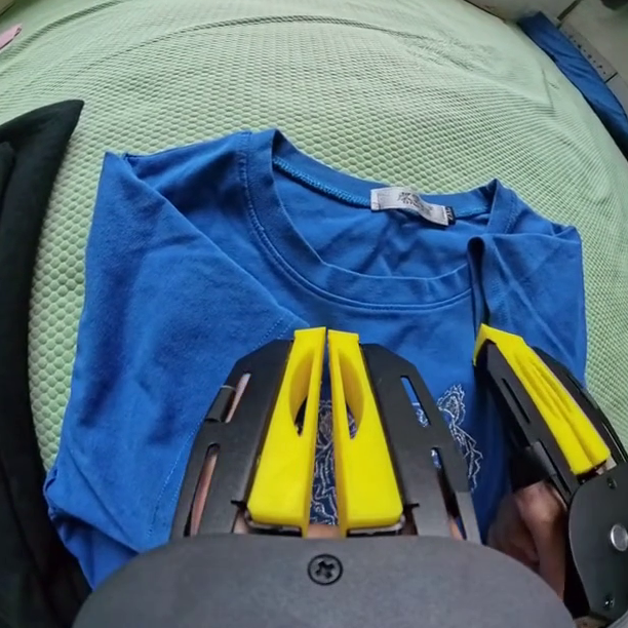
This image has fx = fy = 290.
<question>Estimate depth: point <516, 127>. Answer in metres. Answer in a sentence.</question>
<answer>Its depth is about 0.325 meters.</answer>
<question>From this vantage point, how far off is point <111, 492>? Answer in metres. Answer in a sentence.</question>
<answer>It's about 0.128 meters away.</answer>
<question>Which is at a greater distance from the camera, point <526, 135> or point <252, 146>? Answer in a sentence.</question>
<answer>Point <526, 135> is further.</answer>
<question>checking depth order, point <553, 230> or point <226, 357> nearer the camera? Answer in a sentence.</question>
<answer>Point <226, 357> is nearer the lens.</answer>
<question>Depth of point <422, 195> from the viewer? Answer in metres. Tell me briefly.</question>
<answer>Depth: 0.240 meters.</answer>
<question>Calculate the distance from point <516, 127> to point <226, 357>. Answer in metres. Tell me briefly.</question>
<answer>Approximately 0.504 meters.</answer>
